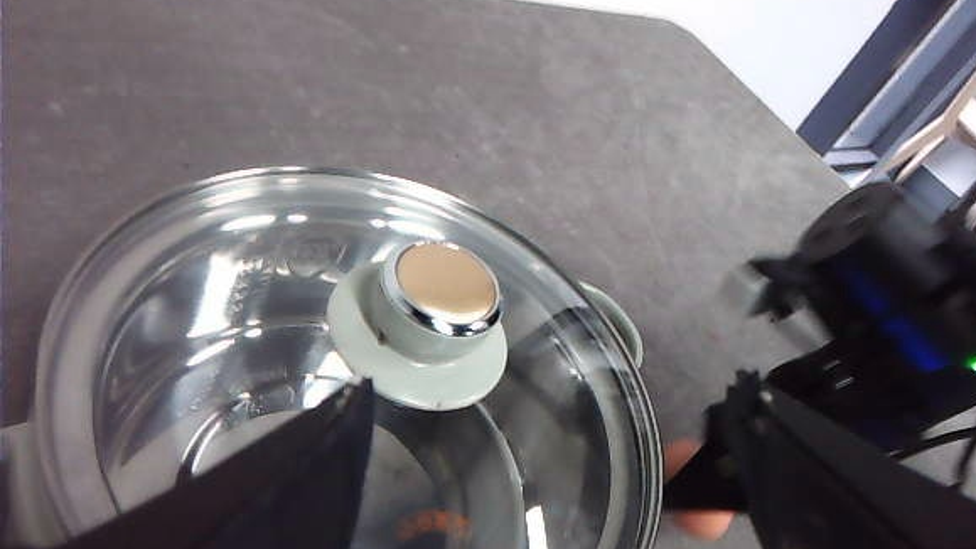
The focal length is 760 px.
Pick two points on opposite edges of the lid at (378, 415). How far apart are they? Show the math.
Actual size: about 24.3 cm
Endpoints: (65, 279), (652, 535)
Apparent size = sqrt((652 - 65)^2 + (535 - 279)^2) = 640 px
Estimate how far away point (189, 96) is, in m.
0.57
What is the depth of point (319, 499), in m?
0.10
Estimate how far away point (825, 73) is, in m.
1.52
